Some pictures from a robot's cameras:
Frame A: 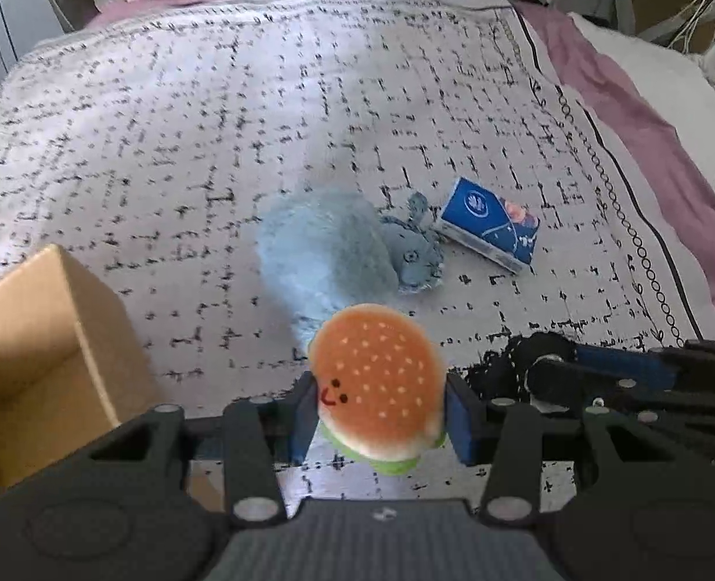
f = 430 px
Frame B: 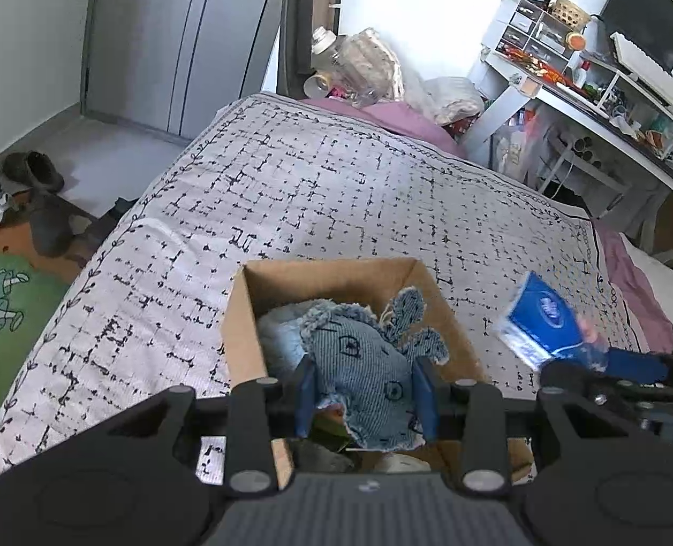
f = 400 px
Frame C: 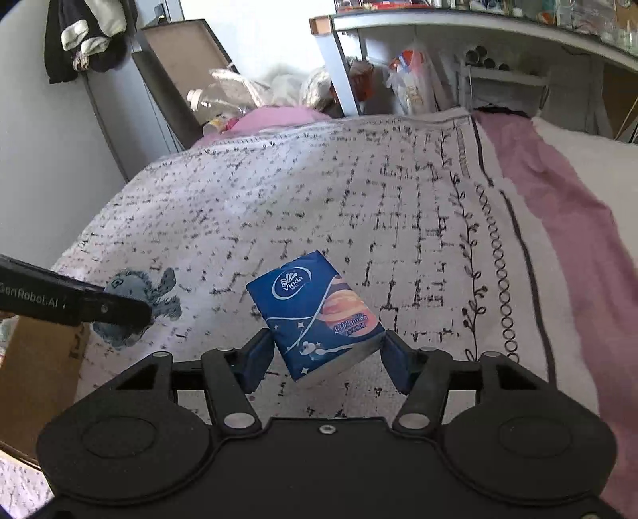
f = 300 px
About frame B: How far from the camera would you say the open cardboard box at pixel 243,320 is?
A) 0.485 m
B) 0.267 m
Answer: B)
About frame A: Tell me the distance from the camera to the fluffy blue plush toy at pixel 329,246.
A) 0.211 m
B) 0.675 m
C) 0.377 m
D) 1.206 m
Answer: A)
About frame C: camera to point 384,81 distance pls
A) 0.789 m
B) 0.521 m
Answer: A)
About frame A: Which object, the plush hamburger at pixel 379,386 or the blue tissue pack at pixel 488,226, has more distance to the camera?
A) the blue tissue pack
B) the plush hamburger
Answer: A)
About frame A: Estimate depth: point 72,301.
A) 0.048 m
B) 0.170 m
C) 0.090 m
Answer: B)
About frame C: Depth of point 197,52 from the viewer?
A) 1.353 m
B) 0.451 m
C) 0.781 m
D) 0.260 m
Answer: C)
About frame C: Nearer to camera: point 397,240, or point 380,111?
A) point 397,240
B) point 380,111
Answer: A)
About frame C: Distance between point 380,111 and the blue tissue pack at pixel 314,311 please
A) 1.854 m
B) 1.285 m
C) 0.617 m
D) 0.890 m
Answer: D)
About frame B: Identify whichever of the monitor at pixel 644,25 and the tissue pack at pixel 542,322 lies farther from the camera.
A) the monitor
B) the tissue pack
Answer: A)
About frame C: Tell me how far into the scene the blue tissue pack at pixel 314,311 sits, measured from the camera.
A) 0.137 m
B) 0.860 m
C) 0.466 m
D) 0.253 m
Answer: A)
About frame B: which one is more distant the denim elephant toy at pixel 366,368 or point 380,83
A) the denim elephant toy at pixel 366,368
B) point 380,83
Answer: B)
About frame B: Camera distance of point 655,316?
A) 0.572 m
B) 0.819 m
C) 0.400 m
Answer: A)
